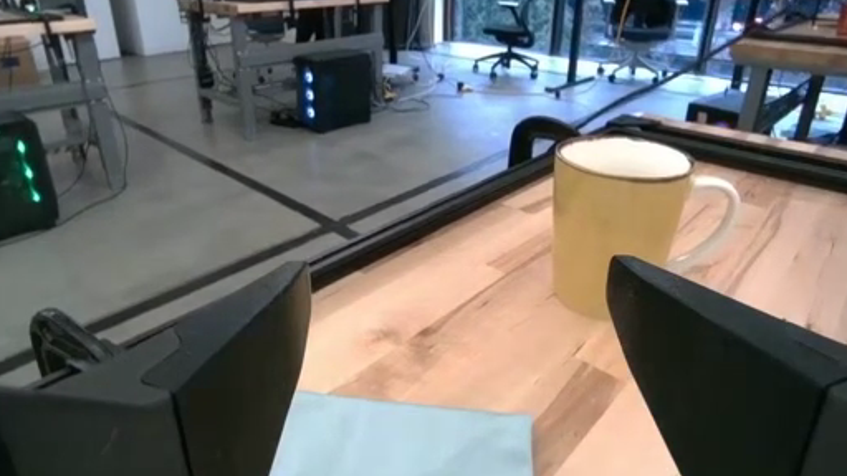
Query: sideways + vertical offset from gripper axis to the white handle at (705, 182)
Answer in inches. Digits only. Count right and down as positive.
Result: [+7.9, +2.8]
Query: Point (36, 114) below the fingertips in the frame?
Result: no
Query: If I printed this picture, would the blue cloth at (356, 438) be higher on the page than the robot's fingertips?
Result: no
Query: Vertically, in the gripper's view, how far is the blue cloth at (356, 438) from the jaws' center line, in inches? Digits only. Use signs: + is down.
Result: +6.9
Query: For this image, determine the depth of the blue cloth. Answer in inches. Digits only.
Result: 11.6
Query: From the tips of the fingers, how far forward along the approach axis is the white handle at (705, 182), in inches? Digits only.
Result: 10.3
